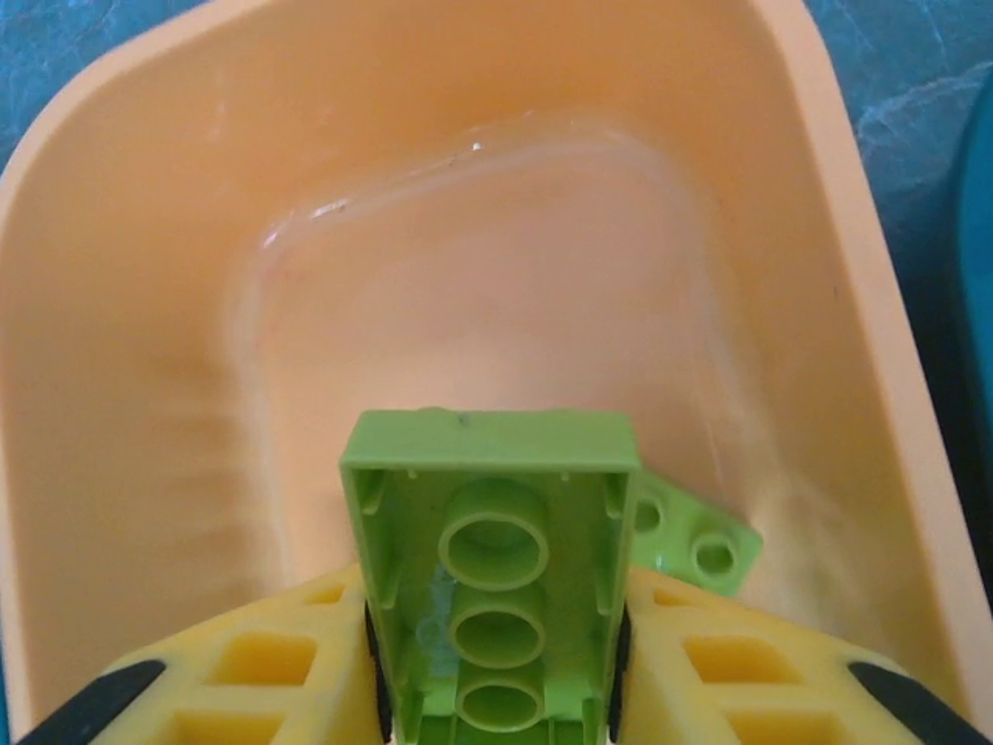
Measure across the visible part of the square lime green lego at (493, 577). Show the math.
Physical span ≈ 3.0 cm
Opposite edges: (365, 577), (626, 577)
Span in the image = 626 − 365 = 261 px
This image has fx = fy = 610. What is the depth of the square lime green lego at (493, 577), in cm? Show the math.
Depth = focal length × physical span / span in the image = 610 × 3.0 / 261 = 7.0 cm
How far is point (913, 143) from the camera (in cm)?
13.5
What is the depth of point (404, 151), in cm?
15.5
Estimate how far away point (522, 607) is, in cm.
7.5
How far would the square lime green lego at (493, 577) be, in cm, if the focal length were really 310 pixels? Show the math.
Depth = focal length × physical span / span in the image = 310 × 3.0 / 261 = 3.6 cm
